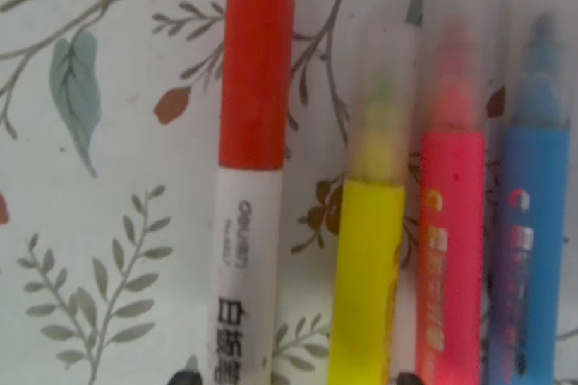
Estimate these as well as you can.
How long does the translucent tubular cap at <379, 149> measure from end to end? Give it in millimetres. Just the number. 38
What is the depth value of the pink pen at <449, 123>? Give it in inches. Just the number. 4.3
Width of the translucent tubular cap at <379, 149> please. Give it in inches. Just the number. 0.5
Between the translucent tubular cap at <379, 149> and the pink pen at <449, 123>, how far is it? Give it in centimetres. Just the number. 1.7
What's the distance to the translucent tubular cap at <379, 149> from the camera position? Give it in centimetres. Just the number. 11.0
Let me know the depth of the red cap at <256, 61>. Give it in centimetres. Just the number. 10.5
